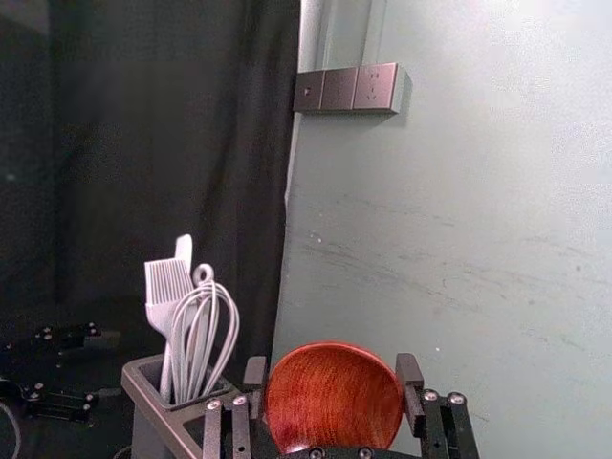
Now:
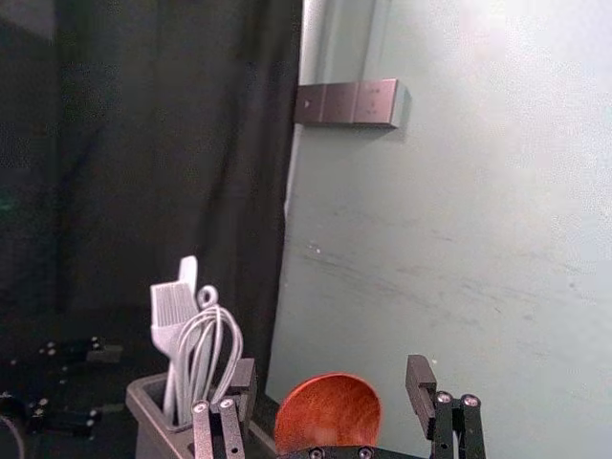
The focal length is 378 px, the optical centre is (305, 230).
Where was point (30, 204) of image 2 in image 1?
[27, 194]
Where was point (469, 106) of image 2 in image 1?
[471, 89]
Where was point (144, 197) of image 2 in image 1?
[143, 187]
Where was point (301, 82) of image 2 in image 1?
[300, 69]
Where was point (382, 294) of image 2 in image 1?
[384, 282]
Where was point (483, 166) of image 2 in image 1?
[486, 150]
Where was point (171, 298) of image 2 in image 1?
[166, 275]
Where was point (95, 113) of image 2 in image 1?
[91, 102]
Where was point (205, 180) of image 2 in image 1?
[204, 170]
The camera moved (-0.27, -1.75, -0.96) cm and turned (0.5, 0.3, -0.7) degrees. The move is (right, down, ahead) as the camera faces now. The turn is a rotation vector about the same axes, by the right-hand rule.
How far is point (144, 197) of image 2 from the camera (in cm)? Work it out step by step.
Same point in image 1: (143, 187)
Lens distortion: small
With the camera's turn undone = (143, 187) rotated by (-0.5, -0.3, 0.7) degrees = (141, 188)
Disparity in y = 188 - 197 = -9 px, too small to triangulate
Depth ≈ 79.9 cm
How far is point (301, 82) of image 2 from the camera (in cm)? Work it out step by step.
Same point in image 1: (300, 69)
Lens distortion: small
With the camera's turn undone = (300, 69) rotated by (-0.5, -0.3, 0.7) degrees = (300, 73)
Disparity in y = 73 - 82 = -9 px, too small to triangulate
Depth ≈ 88.1 cm
